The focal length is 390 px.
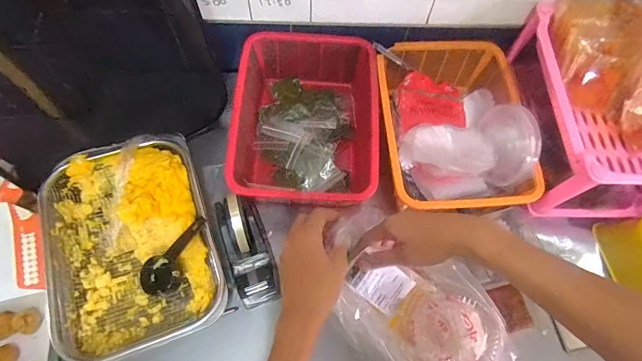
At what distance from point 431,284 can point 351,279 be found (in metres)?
0.129

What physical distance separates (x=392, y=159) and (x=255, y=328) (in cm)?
35.0

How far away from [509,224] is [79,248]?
66.6 cm

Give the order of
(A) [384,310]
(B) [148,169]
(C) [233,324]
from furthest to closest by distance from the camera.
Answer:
(C) [233,324] → (B) [148,169] → (A) [384,310]

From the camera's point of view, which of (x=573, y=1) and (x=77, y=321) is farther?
(x=573, y=1)

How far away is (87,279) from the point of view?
0.552m

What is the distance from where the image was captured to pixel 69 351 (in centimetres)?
48.4

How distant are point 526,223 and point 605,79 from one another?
0.234 metres

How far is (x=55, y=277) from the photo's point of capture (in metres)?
0.519

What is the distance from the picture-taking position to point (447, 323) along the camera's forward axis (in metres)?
0.471

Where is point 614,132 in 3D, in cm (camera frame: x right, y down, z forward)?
(43.0, -7.0, 56.4)

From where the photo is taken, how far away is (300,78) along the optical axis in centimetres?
73.7

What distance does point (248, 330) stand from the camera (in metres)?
0.629

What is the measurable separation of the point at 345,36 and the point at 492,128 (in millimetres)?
289

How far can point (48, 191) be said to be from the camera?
1.827 ft

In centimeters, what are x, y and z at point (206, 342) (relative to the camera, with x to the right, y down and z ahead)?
(-18.0, 25.6, 61.0)

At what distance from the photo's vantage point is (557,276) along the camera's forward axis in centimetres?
36.7

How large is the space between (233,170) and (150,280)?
0.200 meters

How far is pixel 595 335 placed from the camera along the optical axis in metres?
0.349

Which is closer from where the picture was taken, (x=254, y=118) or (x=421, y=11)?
(x=421, y=11)

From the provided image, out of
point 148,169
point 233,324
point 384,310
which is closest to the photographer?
point 384,310

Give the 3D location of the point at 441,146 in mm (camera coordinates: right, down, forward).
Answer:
(191, -53, 614)

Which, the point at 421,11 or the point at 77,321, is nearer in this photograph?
the point at 77,321
